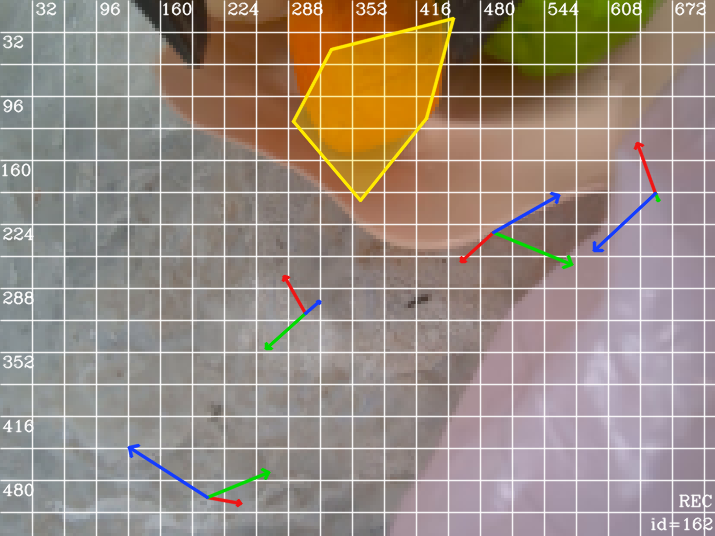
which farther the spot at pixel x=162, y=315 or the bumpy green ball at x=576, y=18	the spot at pixel x=162, y=315
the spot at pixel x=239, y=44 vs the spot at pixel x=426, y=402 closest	the spot at pixel x=239, y=44
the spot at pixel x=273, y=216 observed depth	19 cm
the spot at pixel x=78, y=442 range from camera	21 cm
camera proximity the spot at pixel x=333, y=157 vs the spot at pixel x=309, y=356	the spot at pixel x=333, y=157
